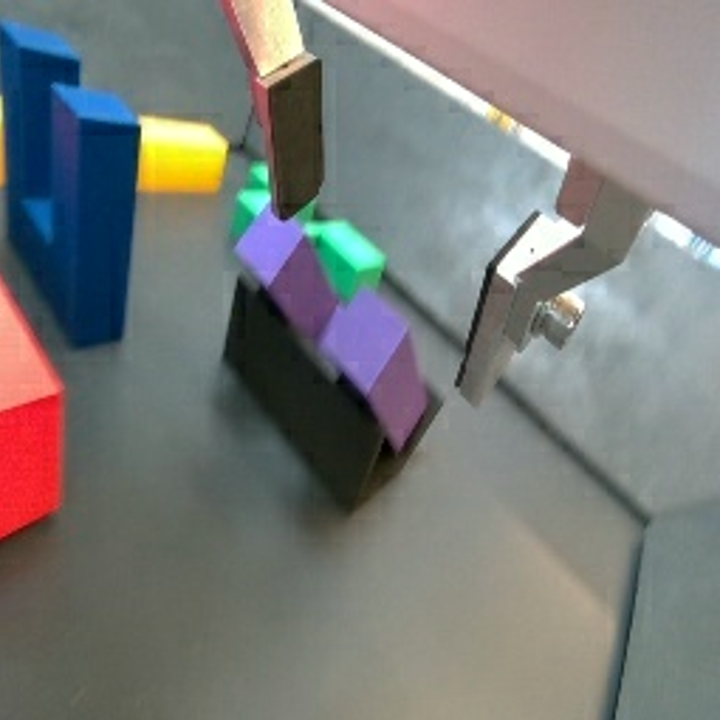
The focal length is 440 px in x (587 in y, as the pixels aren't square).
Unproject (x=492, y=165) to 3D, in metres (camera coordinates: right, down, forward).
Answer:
(0.149, -0.164, 0.500)

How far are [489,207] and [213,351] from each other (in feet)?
1.078

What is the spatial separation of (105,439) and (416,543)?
17.1cm

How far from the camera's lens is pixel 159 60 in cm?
48.6

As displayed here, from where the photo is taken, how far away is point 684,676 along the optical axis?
9.07 inches

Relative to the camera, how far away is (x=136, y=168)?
228 millimetres

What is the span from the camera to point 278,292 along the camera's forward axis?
23.5 centimetres

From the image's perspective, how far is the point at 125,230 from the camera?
23.8 cm

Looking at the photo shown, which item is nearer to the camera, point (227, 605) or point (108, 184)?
point (227, 605)

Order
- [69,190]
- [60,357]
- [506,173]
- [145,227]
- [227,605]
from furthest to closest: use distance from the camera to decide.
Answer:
[506,173] → [145,227] → [60,357] → [69,190] → [227,605]

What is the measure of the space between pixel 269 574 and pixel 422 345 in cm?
25.4

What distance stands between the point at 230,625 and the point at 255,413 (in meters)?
0.107

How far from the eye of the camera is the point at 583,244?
97mm

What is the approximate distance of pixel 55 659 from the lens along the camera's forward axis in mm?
151

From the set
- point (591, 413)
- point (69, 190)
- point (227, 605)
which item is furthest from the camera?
point (591, 413)

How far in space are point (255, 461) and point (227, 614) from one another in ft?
0.238

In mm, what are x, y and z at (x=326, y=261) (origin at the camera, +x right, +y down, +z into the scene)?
(-33, -71, 426)

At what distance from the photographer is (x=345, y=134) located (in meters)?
0.556

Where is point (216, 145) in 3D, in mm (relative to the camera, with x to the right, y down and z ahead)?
(-146, -164, 445)

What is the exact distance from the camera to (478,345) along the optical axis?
12.7 centimetres

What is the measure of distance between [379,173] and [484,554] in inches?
14.38

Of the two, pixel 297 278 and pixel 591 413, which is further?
pixel 591 413

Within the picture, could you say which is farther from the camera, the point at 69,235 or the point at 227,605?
the point at 69,235
